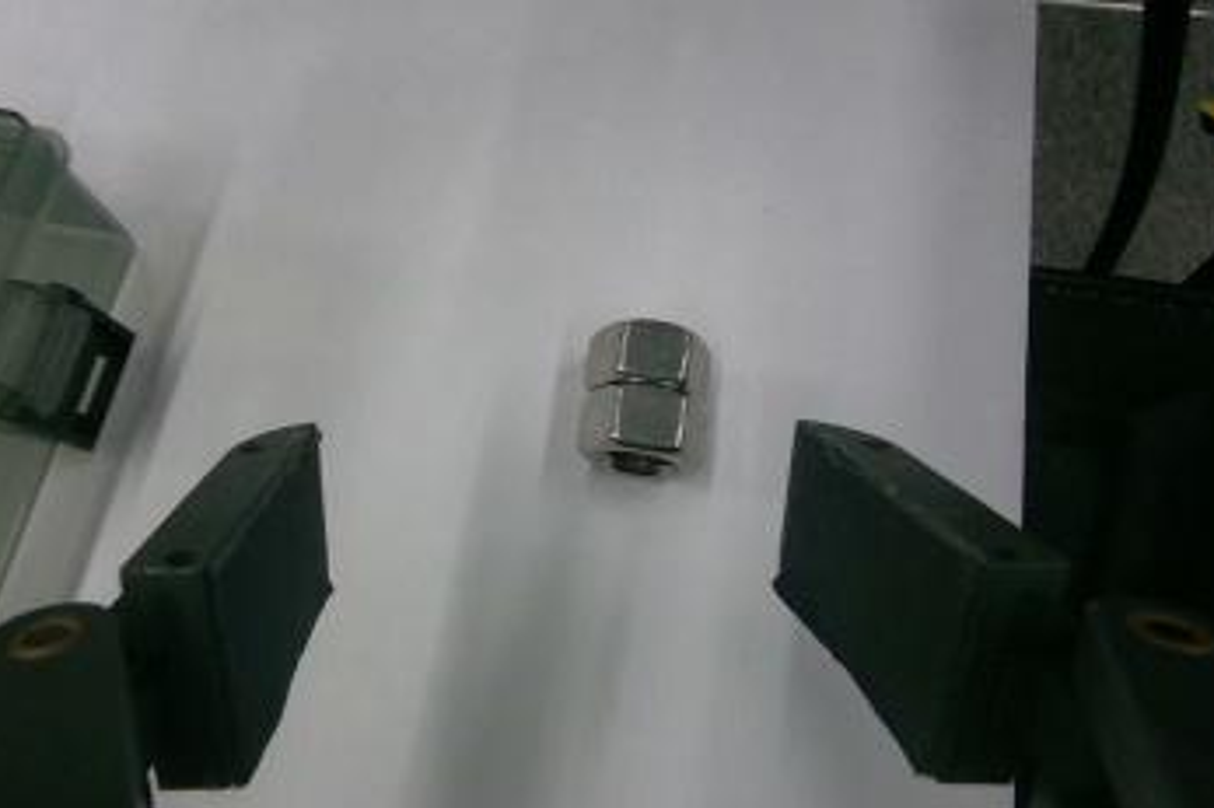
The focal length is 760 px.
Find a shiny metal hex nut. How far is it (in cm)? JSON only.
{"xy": [652, 355], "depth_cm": 13.7}
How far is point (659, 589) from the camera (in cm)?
14.5
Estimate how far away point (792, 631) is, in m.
0.142
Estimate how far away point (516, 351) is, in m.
0.162
